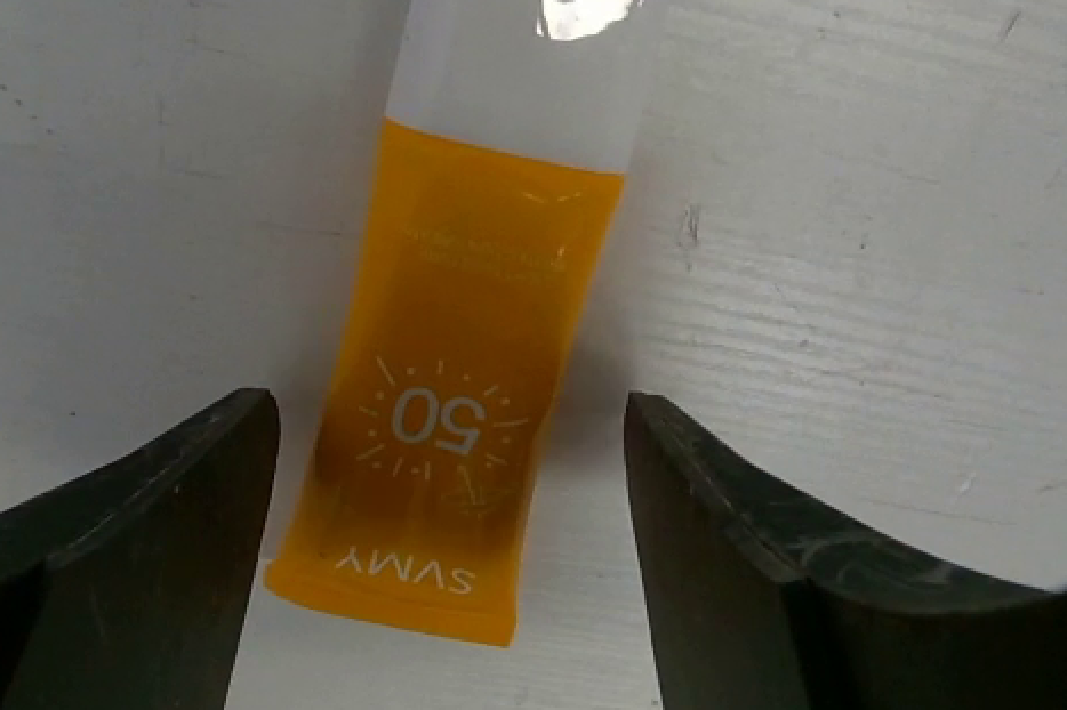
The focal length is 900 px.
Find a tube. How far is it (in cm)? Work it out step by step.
Position in the image: (462, 350)
Edges: (360, 255), (582, 310)
Size in pixels = sqrt((582 - 360)**2 + (310 - 255)**2) = 229 px
True size ~ 3.4 cm
Distance = focal length * true size / size in pixels = 900 * 3.4 / 229 = 13.4 cm
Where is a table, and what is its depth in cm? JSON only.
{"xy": [39, 99], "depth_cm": 13.8}
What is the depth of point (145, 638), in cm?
9.6
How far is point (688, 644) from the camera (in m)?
0.106
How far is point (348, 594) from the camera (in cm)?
15.6
